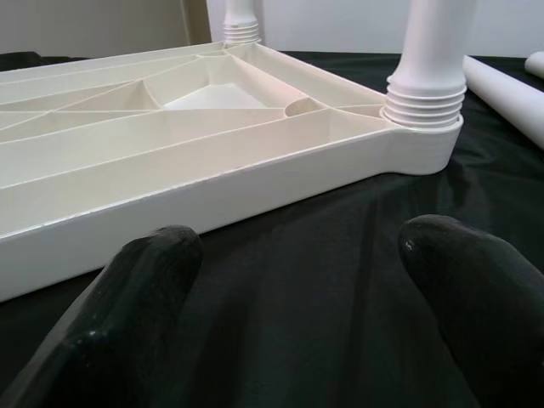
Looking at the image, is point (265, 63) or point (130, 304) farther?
point (265, 63)

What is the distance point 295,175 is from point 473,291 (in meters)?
0.124

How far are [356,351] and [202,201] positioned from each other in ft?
0.306

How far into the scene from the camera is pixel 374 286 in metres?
0.153

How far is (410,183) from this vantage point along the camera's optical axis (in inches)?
8.53

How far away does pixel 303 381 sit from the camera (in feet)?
0.390

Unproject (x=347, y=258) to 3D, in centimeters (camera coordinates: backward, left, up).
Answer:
(-16.8, -3.6, -2.9)

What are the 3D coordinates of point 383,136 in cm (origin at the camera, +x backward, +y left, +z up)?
(-20.3, -6.5, 3.7)

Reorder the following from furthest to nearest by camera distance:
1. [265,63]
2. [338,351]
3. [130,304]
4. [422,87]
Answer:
[265,63] → [422,87] → [338,351] → [130,304]

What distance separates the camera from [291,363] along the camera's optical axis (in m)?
0.125

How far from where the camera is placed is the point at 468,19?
0.612 feet

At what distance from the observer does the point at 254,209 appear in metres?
0.186

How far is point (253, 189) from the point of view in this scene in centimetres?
17.7

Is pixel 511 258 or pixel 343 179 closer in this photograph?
pixel 511 258

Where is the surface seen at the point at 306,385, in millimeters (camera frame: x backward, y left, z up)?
(-118, -11, -64)

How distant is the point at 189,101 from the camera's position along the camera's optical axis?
35.7 cm

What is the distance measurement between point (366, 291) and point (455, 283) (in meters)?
0.080

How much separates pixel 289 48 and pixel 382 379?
456 millimetres

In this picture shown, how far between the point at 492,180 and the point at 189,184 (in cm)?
18.5

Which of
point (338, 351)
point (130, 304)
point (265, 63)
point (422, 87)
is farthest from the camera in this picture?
point (265, 63)

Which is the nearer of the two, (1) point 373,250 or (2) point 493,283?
(2) point 493,283

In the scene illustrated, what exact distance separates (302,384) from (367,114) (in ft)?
0.596

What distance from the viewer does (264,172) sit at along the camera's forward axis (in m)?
0.174
